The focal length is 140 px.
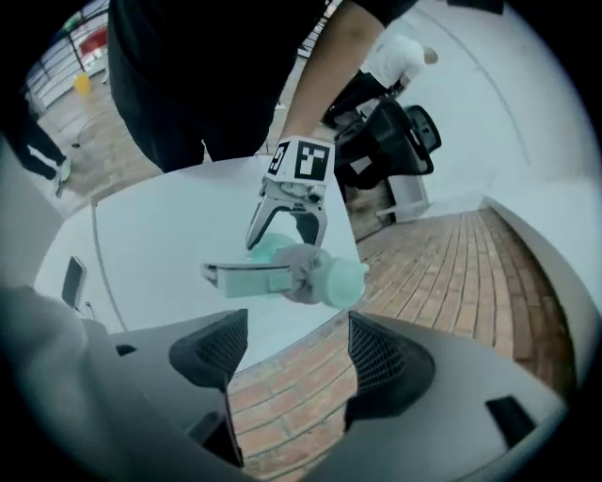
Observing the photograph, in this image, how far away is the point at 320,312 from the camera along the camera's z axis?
44.7 centimetres

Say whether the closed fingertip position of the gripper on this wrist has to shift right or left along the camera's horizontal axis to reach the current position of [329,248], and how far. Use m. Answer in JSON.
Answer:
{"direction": "right", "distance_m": 0.117}

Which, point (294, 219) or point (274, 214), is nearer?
point (274, 214)

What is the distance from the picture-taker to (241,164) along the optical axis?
36.9 cm

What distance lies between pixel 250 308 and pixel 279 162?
360 mm

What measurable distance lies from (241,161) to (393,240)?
4.088ft

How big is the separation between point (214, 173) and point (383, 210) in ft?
6.61

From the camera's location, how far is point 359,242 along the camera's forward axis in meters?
1.45

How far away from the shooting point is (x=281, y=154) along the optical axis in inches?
6.97

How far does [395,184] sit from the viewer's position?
5.947 feet

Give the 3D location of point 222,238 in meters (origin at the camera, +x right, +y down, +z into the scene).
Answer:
(-0.194, -0.016, 0.345)

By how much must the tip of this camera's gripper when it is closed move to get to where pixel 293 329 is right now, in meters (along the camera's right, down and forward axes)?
(-0.003, 0.214, 0.302)

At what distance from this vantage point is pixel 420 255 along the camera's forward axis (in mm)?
646

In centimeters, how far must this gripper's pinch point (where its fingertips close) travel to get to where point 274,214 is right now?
16.0

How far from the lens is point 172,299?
0.929ft

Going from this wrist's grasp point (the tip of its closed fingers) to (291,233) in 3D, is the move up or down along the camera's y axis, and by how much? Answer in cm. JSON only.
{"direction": "up", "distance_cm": 8.6}

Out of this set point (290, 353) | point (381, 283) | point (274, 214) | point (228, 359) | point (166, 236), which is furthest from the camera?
point (381, 283)

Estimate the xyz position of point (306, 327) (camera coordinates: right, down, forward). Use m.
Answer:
(0.029, 0.267, 0.424)

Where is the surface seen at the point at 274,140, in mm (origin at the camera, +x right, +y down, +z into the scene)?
(-221, -1004, 1183)

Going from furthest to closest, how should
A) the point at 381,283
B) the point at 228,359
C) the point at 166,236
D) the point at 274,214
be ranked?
the point at 381,283 → the point at 166,236 → the point at 274,214 → the point at 228,359

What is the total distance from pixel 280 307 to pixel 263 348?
14.2 cm

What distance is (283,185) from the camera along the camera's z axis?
0.20 metres

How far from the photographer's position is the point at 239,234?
0.36 metres

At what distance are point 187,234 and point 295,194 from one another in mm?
297

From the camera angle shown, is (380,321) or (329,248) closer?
(380,321)

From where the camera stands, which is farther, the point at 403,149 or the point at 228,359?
the point at 403,149

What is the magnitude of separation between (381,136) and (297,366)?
4.080 feet
